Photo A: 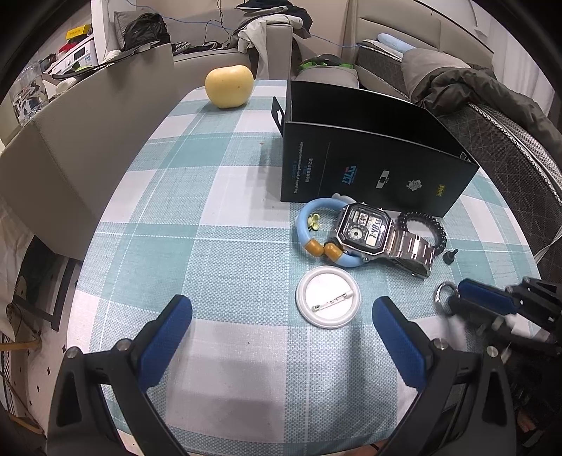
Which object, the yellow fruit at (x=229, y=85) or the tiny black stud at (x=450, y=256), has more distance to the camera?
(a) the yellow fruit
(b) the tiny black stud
(a) the yellow fruit

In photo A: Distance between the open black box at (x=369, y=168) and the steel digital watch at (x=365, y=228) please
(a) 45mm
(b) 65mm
(a) 45mm

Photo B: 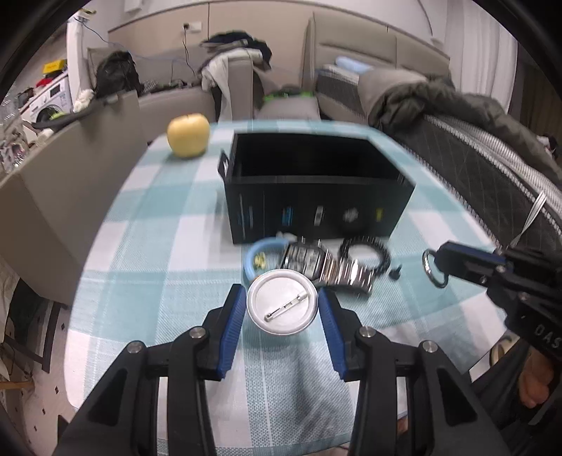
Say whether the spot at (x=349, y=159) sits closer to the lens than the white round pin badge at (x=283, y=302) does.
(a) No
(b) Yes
(a) No

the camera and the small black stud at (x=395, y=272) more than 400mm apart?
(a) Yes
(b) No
(b) No

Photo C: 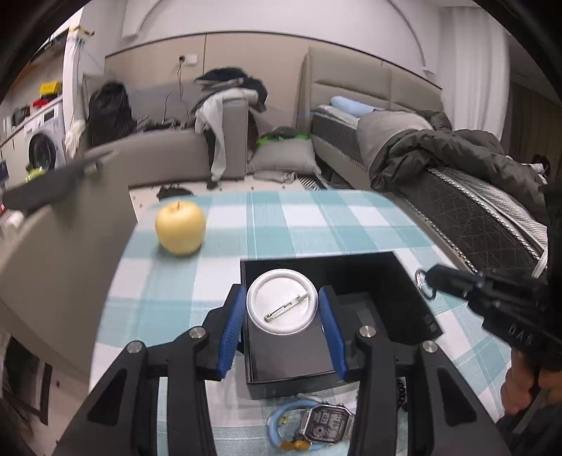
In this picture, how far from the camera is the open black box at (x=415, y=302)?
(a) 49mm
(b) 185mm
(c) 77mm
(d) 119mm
(b) 185mm

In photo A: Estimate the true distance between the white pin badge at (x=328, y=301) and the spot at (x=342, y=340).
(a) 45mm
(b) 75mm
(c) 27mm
(c) 27mm

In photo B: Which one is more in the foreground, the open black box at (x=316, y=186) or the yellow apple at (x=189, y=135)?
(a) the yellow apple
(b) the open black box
(b) the open black box

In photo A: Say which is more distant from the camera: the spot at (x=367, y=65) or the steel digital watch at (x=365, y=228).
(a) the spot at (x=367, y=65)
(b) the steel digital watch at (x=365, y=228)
(a) the spot at (x=367, y=65)

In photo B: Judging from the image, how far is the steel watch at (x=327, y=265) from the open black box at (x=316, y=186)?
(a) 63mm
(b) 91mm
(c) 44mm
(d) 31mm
(a) 63mm

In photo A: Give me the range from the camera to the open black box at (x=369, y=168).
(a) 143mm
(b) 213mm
(a) 143mm

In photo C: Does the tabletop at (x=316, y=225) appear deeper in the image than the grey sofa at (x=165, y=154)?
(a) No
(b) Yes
(a) No

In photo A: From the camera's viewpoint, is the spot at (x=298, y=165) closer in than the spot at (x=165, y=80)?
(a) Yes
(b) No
(a) Yes

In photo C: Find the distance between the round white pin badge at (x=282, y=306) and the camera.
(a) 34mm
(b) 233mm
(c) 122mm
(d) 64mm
(c) 122mm

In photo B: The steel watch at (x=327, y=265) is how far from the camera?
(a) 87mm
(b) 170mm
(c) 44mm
(b) 170mm

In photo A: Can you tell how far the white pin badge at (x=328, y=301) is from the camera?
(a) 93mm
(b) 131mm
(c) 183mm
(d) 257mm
(b) 131mm

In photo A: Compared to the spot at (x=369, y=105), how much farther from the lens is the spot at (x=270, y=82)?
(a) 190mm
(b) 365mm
(a) 190mm

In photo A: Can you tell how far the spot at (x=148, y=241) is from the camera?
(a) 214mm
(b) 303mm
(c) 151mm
(c) 151mm

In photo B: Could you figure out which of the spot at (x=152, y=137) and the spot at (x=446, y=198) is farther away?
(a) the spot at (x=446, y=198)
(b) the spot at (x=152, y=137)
(b) the spot at (x=152, y=137)

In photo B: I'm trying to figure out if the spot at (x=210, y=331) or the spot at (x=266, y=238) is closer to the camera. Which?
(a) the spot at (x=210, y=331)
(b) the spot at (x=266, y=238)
(a) the spot at (x=210, y=331)

